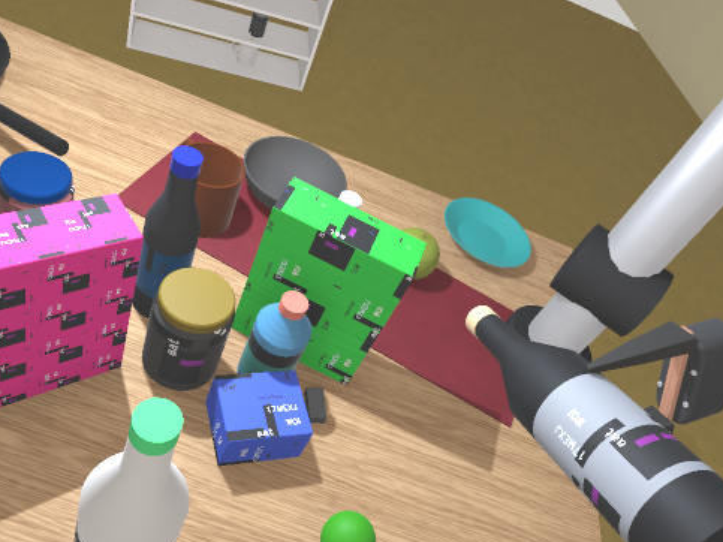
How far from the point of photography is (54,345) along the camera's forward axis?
639mm

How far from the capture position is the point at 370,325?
29.85 inches

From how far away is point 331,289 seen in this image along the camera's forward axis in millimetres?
741

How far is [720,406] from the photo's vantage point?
1.928 ft

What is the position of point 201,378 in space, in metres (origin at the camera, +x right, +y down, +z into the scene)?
(-0.179, 0.119, 0.739)

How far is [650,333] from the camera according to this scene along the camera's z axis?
0.553 meters

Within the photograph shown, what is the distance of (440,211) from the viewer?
45.34 inches

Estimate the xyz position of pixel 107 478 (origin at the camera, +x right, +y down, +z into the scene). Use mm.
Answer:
(-169, 138, 436)

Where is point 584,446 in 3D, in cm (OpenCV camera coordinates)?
(16.0, 12.7, 48.8)

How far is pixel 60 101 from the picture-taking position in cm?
99.8

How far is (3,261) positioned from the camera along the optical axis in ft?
1.736

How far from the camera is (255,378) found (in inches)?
28.72
